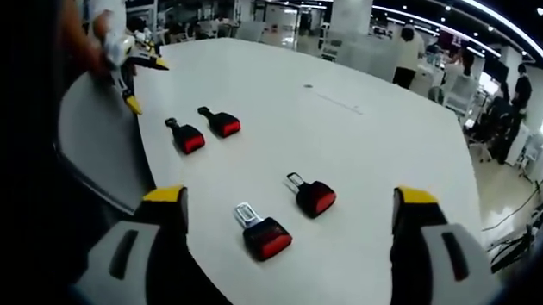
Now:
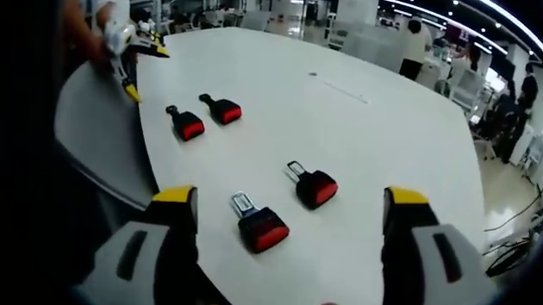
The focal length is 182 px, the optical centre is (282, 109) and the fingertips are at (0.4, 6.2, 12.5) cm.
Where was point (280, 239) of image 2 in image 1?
[284, 246]
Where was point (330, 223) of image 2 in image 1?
[330, 231]
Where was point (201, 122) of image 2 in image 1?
[201, 136]
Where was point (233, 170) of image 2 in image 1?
[234, 182]
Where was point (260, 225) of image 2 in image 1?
[264, 234]
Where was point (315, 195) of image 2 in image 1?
[314, 204]
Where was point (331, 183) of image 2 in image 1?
[329, 192]
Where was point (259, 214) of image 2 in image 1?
[263, 224]
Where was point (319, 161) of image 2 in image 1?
[317, 172]
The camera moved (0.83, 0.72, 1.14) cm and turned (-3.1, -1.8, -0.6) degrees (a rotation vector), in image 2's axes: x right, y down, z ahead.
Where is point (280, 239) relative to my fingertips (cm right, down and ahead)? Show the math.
In image 1: (284, 246)
Lens distortion: too large to triangulate
Depth by eye ≈ 18.1 cm
Right of the camera ≈ -0.2 cm
Down from the camera ≈ 15.8 cm
Offset = (right, down, depth) - fingertips = (-0.2, 15.8, 18.1) - (0.4, 6.2, 12.5) = (-0.6, 9.6, 5.6) cm
Between the fingers? no
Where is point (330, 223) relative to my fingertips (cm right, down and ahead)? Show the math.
In image 1: (330, 231)
Lens distortion: too large to triangulate
Depth by eye ≈ 21.4 cm
Right of the camera ≈ 6.8 cm
Down from the camera ≈ 16.1 cm
Offset = (right, down, depth) - fingertips = (6.8, 16.1, 21.4) - (0.4, 6.2, 12.5) = (6.4, 9.9, 8.9) cm
Between the fingers? no
